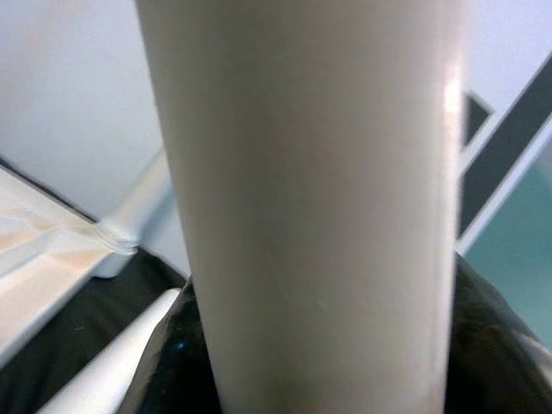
The distance between the camera and pixel (343, 119) comes out to 5 cm.
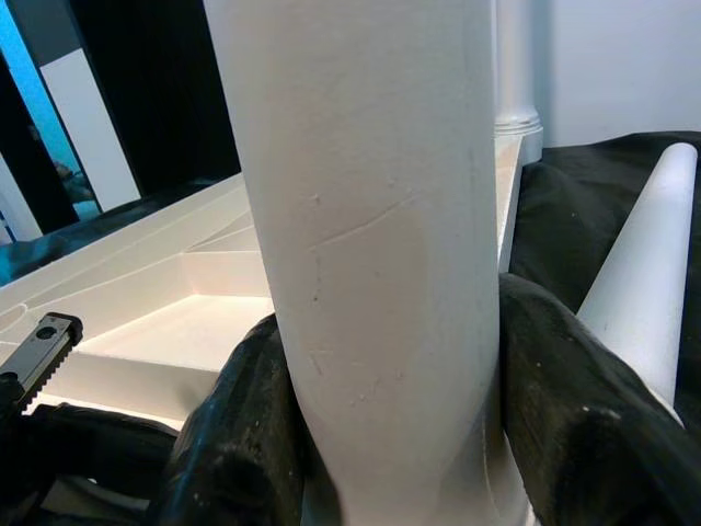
The distance between the camera and pixel (461, 278) comes out to 6 cm.
